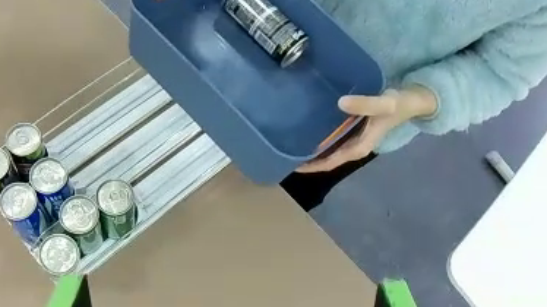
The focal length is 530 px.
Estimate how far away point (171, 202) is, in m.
0.820
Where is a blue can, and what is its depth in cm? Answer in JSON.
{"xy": [21, 208], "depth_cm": 64.4}
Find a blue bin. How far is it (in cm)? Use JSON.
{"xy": [271, 116], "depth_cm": 69.4}
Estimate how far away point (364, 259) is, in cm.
178.1
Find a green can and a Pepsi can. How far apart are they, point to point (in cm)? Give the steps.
Green can: pixel (114, 193), depth ≈ 67.4 cm
Pepsi can: pixel (50, 182), depth ≈ 66.6 cm
Gap across the image ≈ 8.7 cm
Depth gap = 67.4 − 66.6 = 0.8 cm
Straight-line distance = √(gap across the image² + depth gap²) = √(8.7² + 0.8²) = 8.7 cm
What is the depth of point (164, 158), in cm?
85.1
